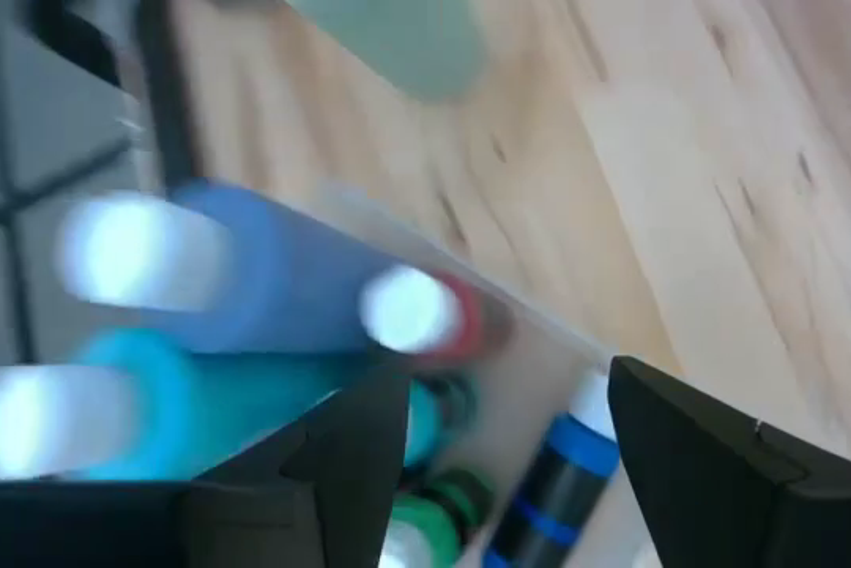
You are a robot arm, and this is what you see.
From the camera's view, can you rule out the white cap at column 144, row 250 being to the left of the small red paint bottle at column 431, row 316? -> no
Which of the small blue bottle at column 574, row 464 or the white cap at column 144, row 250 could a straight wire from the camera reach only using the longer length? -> the small blue bottle
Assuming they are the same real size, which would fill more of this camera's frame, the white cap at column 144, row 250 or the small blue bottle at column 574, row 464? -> the white cap
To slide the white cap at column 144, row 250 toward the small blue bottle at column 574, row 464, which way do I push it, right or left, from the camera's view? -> right
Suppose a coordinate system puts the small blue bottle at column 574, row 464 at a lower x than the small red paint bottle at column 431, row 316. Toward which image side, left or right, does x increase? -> left
